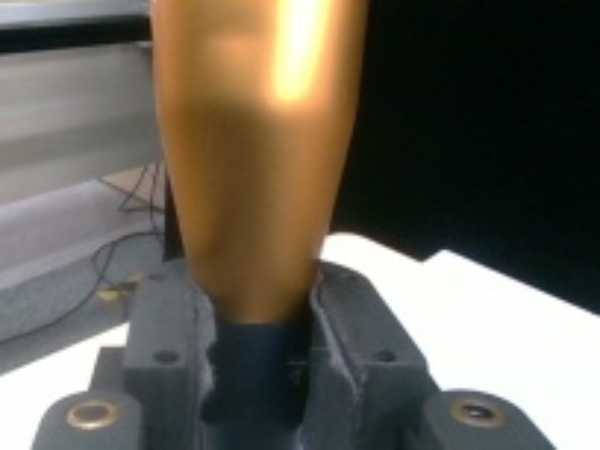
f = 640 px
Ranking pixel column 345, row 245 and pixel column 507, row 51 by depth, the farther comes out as pixel column 507, row 51.
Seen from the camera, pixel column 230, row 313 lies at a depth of 7.9 cm.
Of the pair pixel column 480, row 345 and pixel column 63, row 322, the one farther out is pixel column 63, row 322.
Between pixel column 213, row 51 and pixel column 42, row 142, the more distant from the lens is pixel column 42, row 142.
